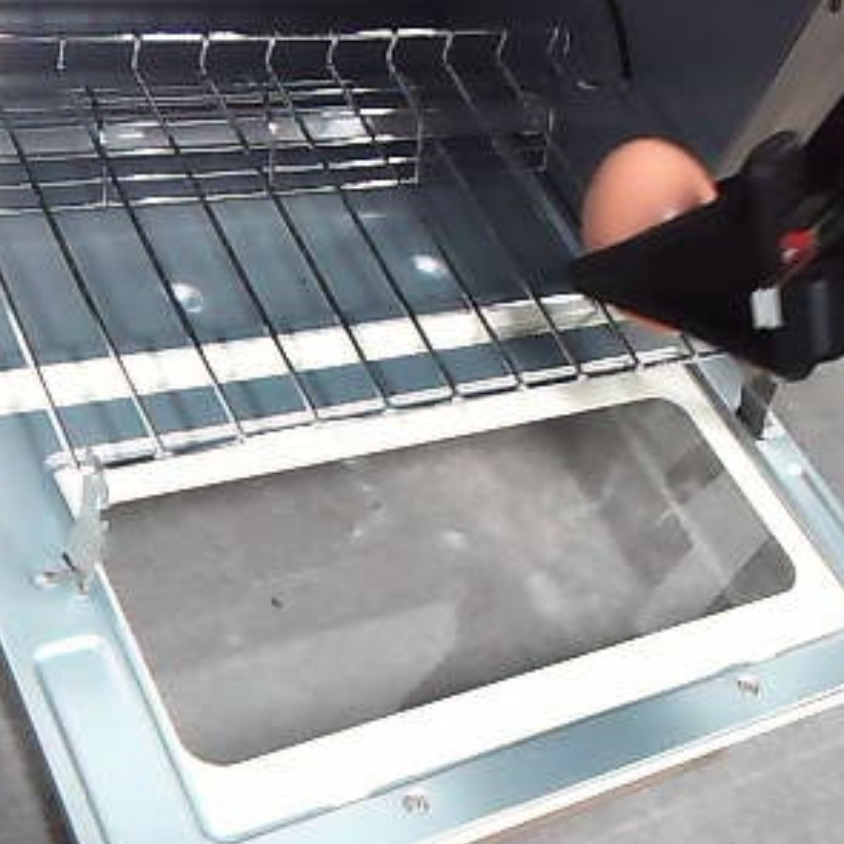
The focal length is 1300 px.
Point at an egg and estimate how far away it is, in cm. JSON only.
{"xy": [648, 181], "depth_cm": 42.4}
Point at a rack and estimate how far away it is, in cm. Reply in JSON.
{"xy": [258, 233], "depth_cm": 48.3}
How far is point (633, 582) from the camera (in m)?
0.469
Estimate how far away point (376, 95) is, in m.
0.543
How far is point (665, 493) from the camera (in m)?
0.499
